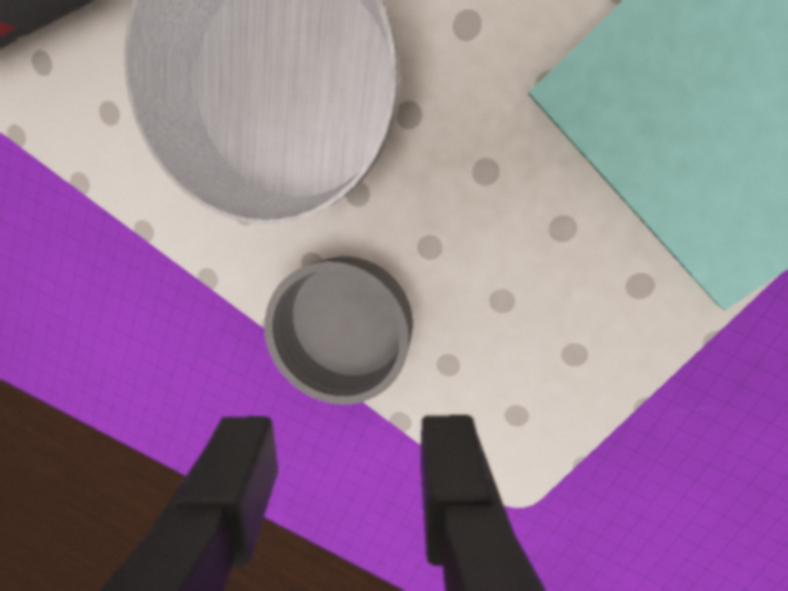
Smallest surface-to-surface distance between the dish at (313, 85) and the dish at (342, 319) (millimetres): 20
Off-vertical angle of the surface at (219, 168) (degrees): 17
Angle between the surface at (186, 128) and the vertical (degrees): 14
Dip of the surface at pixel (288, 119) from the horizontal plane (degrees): 0
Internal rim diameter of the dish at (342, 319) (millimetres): 52
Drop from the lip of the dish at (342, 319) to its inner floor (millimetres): 17
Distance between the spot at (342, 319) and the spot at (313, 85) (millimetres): 92
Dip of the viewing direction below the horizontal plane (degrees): 70
